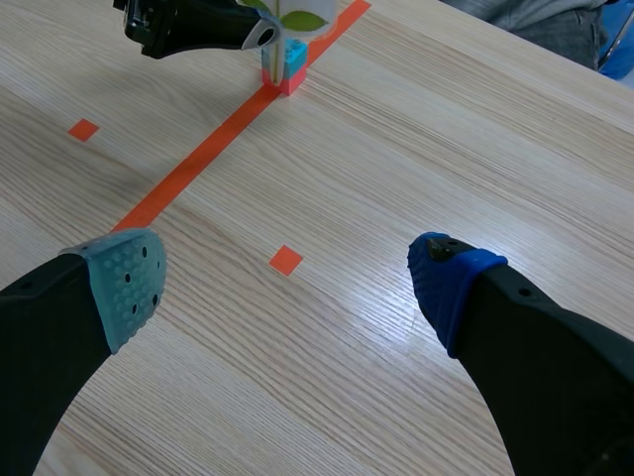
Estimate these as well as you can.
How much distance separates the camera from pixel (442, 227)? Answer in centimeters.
33.9 cm
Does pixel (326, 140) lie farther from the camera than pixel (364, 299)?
yes
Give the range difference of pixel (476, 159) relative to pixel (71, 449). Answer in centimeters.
14.0 cm
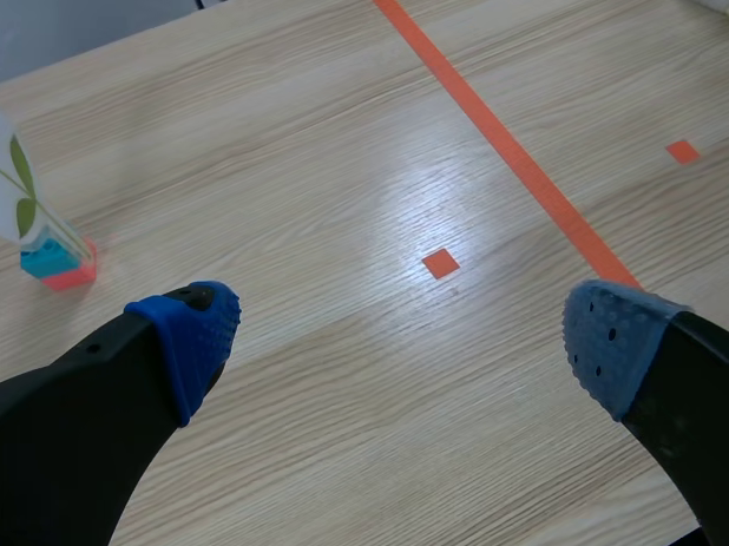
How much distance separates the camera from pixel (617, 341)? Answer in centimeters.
9.2 cm
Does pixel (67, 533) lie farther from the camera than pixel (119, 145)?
no
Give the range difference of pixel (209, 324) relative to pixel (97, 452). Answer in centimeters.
2.7 cm
